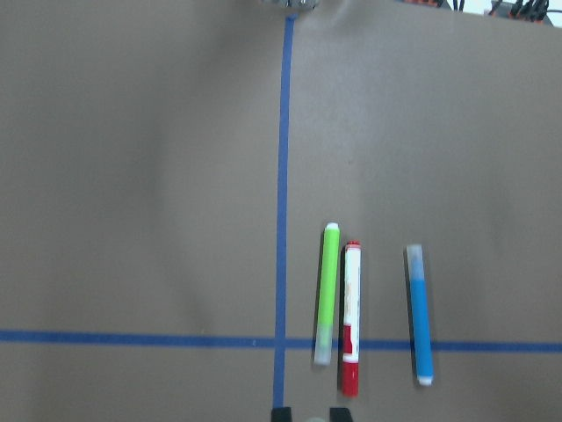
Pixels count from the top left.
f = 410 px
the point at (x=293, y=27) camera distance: 47.7 cm
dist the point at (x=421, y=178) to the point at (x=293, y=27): 22.9 cm
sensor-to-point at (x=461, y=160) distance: 47.2 cm
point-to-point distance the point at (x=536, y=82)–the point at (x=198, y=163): 43.3 cm
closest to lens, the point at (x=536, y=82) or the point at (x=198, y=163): the point at (x=198, y=163)
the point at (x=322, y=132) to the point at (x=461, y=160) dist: 16.6 cm
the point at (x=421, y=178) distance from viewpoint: 45.9 cm
